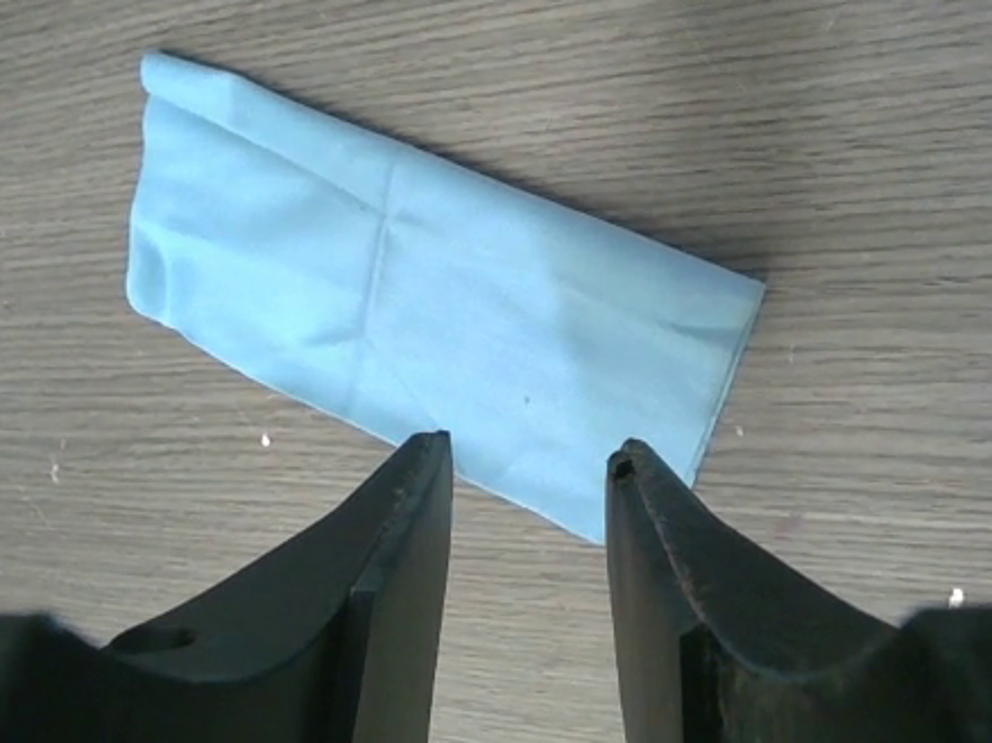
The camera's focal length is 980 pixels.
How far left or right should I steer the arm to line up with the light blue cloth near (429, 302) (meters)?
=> 0.020 meters left.
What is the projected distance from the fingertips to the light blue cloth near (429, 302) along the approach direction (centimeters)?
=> 5.5 centimeters.
